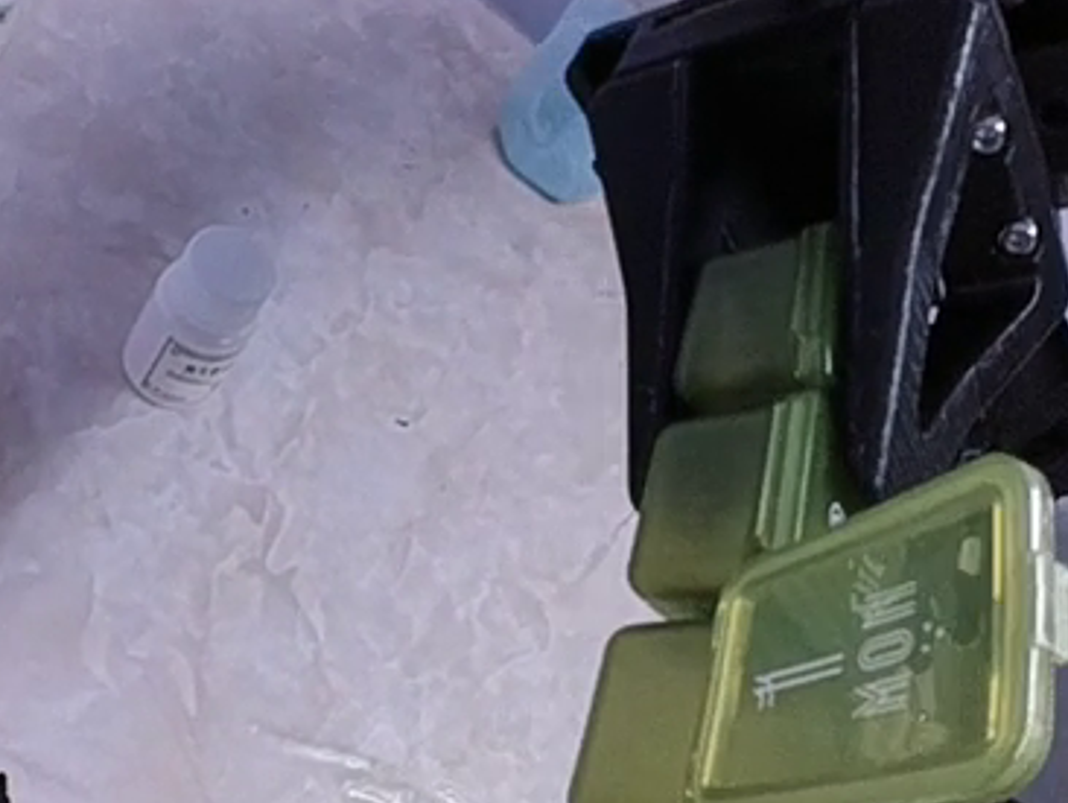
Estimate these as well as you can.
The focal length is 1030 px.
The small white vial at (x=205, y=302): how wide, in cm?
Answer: The small white vial at (x=205, y=302): about 3.3 cm.
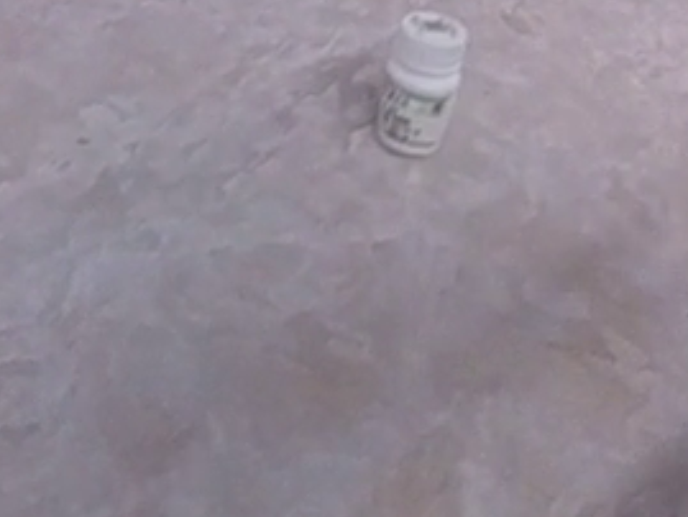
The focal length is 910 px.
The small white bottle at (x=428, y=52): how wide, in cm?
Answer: The small white bottle at (x=428, y=52): about 2.6 cm.
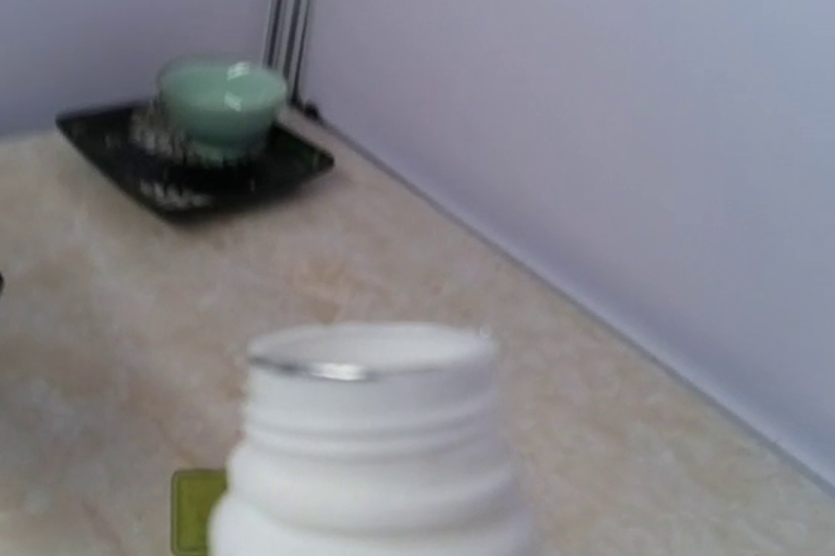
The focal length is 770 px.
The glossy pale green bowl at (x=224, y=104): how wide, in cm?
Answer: The glossy pale green bowl at (x=224, y=104): about 10.1 cm.
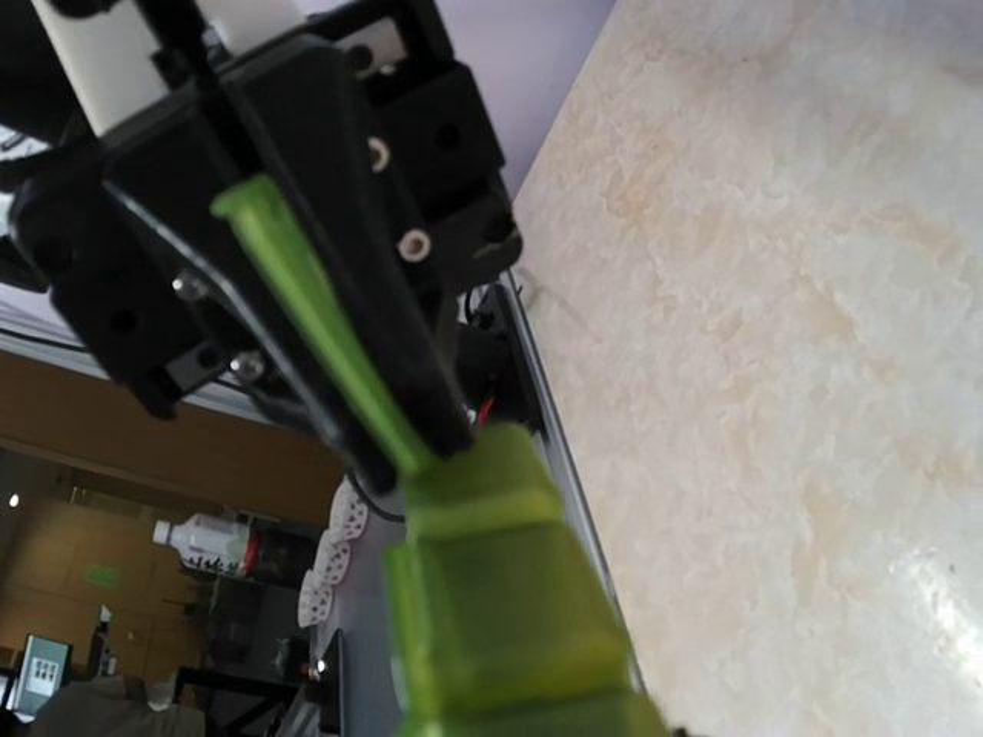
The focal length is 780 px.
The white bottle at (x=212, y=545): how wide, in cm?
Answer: The white bottle at (x=212, y=545): about 7.1 cm.
